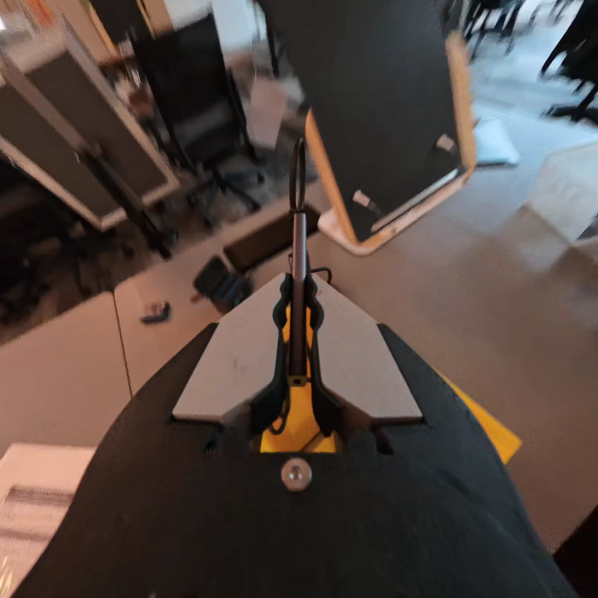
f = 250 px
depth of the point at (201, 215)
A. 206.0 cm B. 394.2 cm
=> A
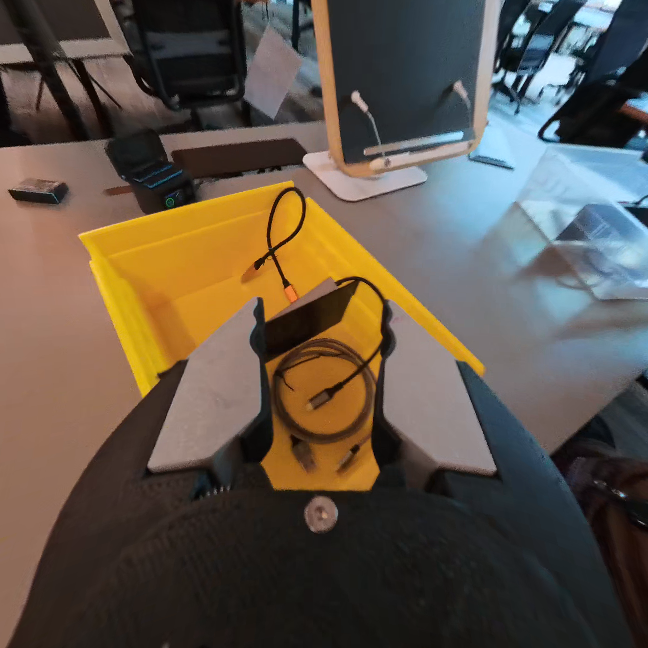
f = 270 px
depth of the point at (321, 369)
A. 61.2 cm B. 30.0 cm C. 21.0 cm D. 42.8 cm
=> B
